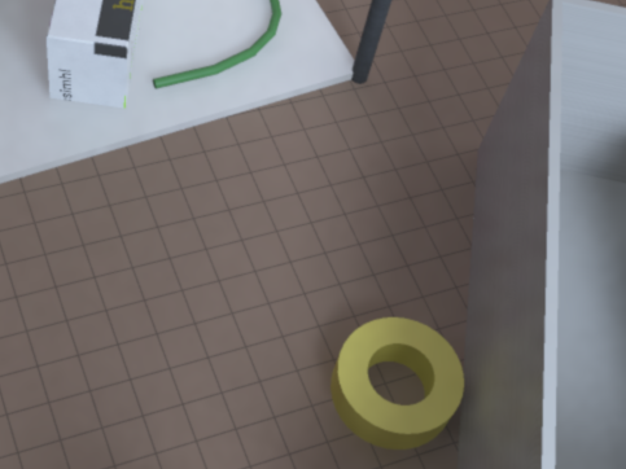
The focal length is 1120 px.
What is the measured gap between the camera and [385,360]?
543 mm

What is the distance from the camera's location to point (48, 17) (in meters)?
0.619

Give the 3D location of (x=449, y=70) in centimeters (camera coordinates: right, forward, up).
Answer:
(7.8, 65.4, 9.4)

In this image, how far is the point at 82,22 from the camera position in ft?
1.832

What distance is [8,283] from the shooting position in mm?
533

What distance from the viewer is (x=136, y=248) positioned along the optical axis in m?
0.555

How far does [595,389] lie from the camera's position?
55.1cm

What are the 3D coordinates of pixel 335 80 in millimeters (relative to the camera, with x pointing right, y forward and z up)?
(12, 632, 86)

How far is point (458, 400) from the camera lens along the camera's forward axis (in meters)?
0.516

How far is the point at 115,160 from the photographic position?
0.582 meters

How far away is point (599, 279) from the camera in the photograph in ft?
1.926

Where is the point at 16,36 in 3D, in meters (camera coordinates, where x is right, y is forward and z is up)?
(-0.161, 0.608, 0.107)

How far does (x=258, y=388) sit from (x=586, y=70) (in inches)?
8.80
